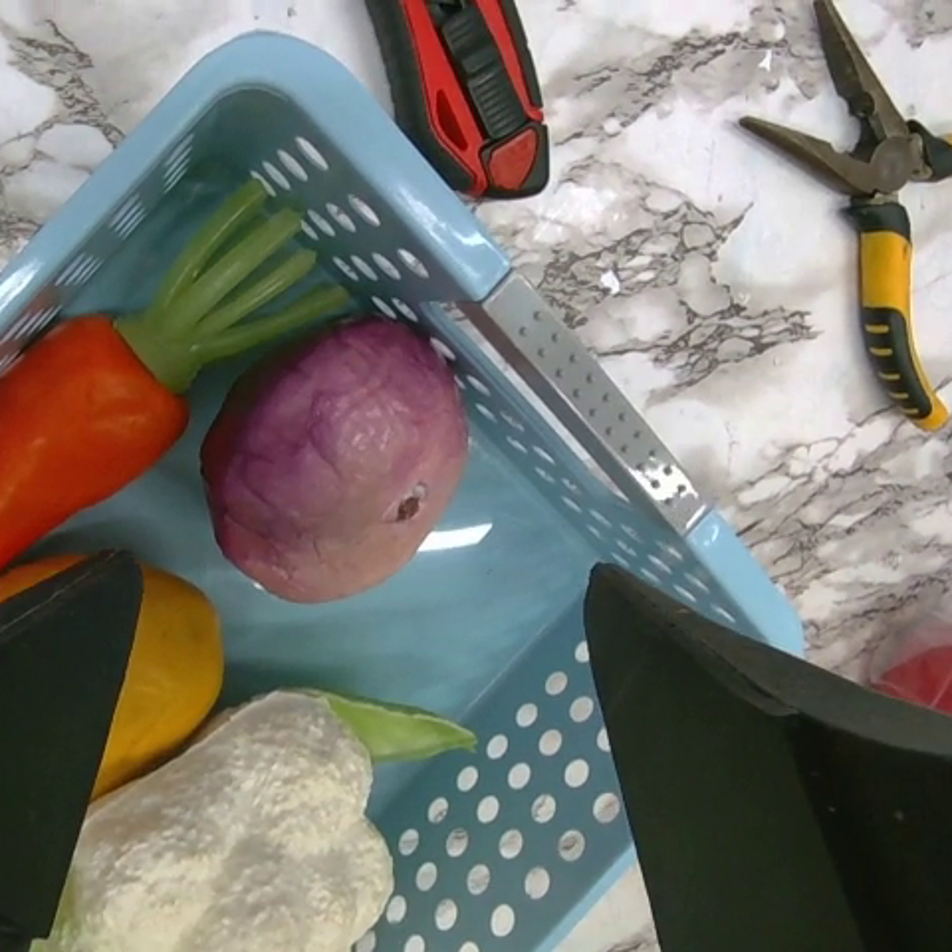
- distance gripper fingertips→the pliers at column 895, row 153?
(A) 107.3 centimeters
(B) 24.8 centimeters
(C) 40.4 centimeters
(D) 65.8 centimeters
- B
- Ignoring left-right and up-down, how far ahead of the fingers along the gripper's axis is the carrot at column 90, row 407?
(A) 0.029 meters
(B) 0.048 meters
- B
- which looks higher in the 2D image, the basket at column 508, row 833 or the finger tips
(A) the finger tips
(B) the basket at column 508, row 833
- A
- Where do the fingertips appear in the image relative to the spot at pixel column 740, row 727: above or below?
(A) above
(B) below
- A
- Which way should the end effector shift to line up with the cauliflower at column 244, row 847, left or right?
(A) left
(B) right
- A
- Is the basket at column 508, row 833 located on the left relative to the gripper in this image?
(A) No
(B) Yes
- A
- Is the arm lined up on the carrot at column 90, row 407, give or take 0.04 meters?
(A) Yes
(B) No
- B
